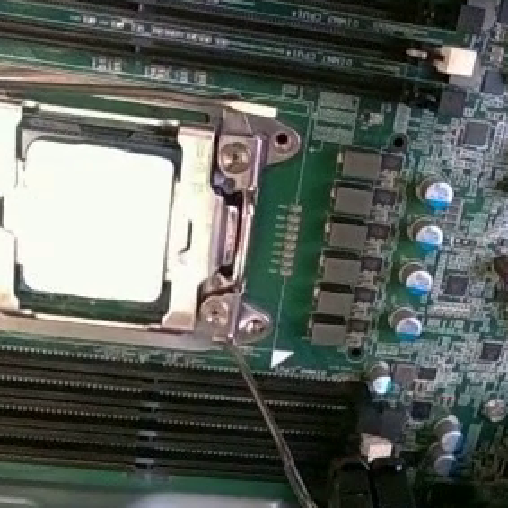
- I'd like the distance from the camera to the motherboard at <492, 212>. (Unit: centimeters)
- Approximately 20.8 cm
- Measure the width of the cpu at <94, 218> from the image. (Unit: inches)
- Approximately 1.7 in
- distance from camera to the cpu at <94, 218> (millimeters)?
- Approximately 188 mm
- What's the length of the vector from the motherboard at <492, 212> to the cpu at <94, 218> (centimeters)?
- Approximately 11.3 cm
